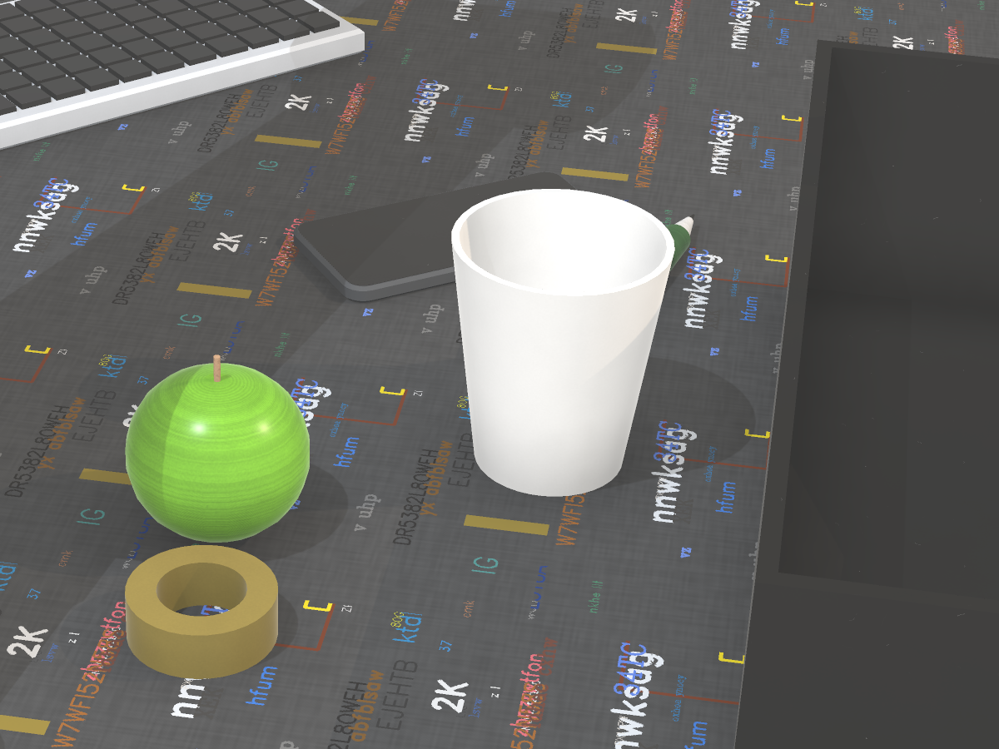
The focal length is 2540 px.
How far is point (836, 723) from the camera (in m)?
0.768
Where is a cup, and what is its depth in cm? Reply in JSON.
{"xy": [552, 344], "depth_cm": 94.6}
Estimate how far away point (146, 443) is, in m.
0.927
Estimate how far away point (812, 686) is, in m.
0.762
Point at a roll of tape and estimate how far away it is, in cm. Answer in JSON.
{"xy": [204, 635], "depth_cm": 87.7}
